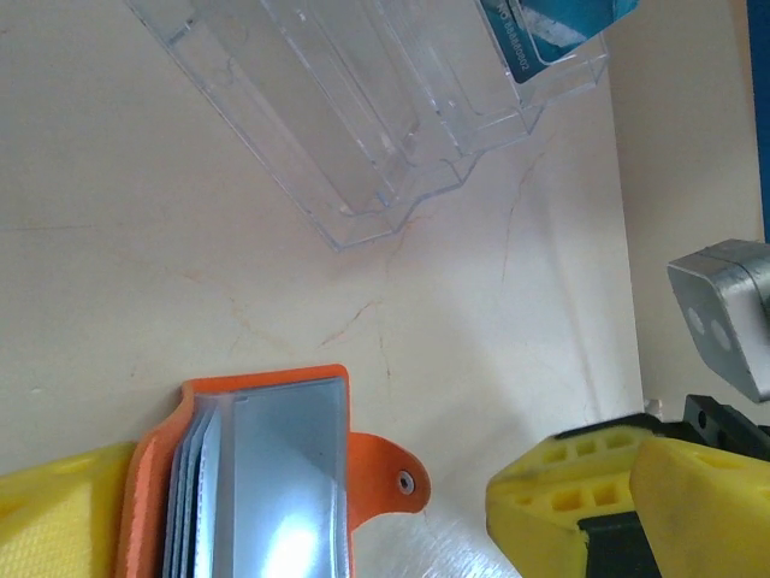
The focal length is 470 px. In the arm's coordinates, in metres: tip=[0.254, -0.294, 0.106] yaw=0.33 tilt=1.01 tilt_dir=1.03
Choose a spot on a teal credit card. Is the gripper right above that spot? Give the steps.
Teal credit card: pixel (535, 30)
Spot straight below the gripper: (205, 428)
Error right in the image ≈ 0.091 m
Error up in the image ≈ 0.143 m
Image right, in the arm's axes = (cos(yaw), sin(yaw)) = (cos(0.33), sin(0.33)) = (0.946, 0.324)
Image up, in the arm's axes = (-sin(yaw), cos(yaw)) = (-0.324, 0.946)
Move = error right × image right + error up × image up = 0.091 × (0.946, 0.324) + 0.143 × (-0.324, 0.946) = (0.040, 0.165) m
Target = tip + move = (0.254, -0.294) + (0.040, 0.165) = (0.294, -0.129) m
Length of the move = √(0.040² + 0.165²) = 0.170 m
Lined up (within 0.02 m)? 0.170 ≥ 0.02, so no
